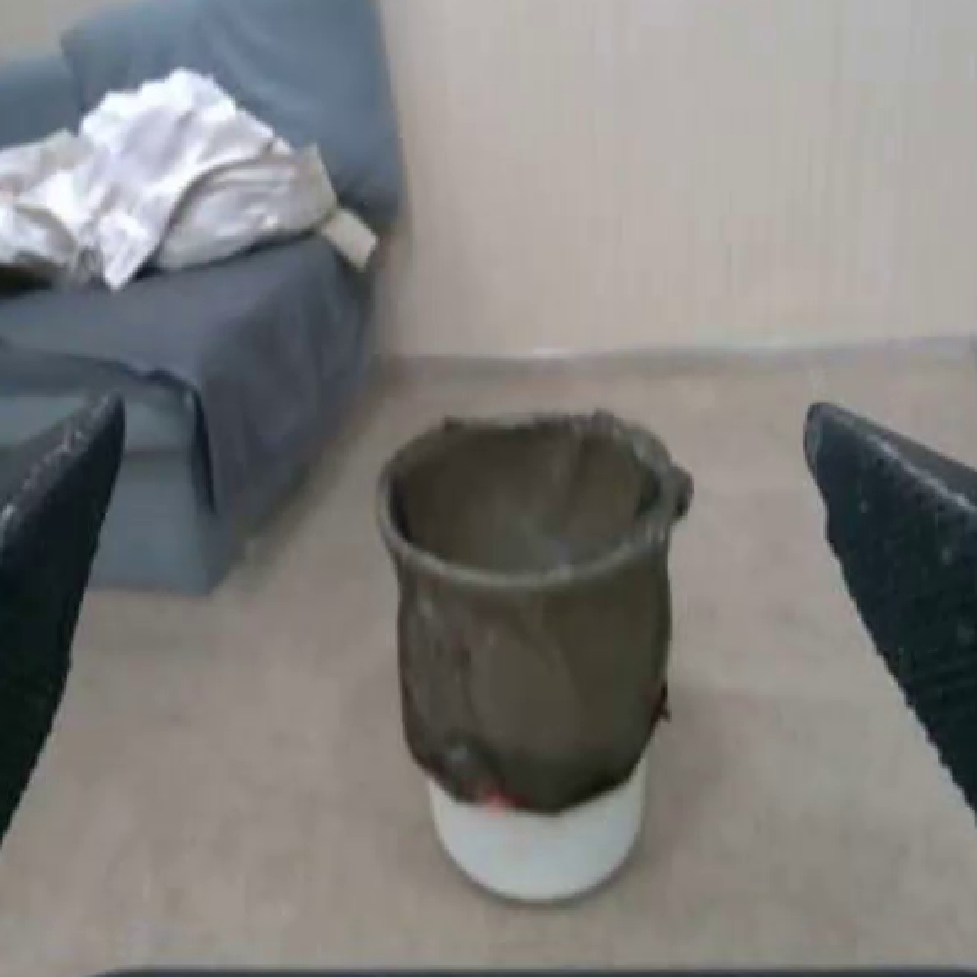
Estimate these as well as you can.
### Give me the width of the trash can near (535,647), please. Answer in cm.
The trash can near (535,647) is approximately 20.9 centimetres in width.

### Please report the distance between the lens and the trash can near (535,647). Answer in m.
Seen from the camera, the trash can near (535,647) lies at a depth of 0.593 metres.

